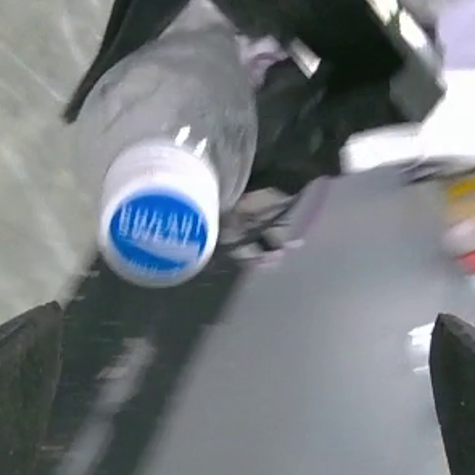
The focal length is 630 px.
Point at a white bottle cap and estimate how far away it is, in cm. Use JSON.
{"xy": [161, 189], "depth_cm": 15.3}
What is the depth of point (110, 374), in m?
0.438
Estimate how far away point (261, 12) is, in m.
0.238
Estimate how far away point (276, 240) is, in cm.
59.4
